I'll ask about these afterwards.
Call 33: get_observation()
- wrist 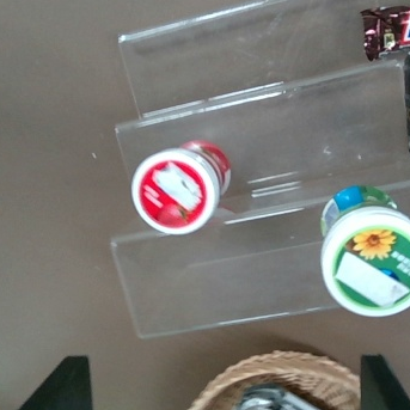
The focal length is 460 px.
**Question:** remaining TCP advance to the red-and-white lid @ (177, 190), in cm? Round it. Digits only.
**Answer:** 15

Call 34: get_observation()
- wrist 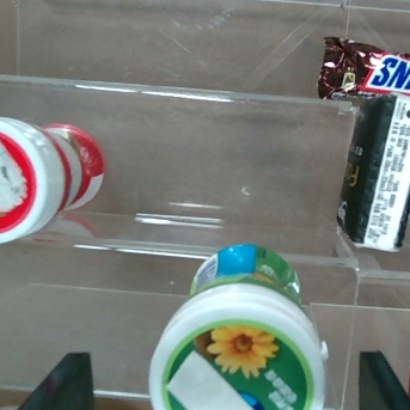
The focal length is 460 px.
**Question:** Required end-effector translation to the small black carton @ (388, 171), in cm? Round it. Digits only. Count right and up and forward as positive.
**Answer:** 7, 6, 7

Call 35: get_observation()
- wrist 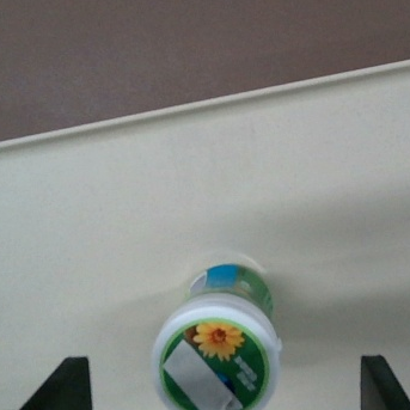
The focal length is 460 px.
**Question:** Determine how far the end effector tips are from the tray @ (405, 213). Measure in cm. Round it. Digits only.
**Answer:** 15

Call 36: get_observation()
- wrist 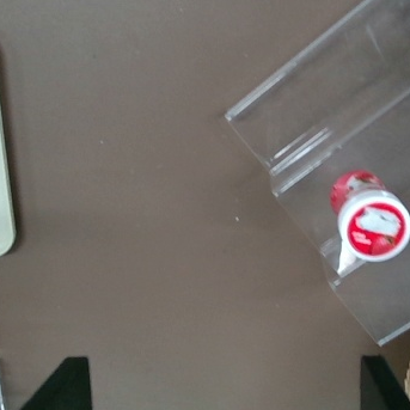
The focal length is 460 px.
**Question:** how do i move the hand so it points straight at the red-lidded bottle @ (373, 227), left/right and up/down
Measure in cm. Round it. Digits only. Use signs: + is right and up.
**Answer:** 10, 1

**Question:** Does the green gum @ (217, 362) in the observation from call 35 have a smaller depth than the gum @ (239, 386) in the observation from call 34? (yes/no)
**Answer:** no

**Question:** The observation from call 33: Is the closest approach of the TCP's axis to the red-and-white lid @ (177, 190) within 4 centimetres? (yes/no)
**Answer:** no

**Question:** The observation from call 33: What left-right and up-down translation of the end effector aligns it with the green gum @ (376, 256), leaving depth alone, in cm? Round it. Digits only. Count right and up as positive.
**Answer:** 7, 2

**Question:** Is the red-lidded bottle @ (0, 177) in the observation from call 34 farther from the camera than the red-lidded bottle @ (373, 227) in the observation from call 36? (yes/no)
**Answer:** no

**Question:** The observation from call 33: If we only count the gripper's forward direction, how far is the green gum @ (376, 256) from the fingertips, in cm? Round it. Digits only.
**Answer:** 8

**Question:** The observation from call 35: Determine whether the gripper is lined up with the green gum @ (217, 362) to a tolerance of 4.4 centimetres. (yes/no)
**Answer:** yes

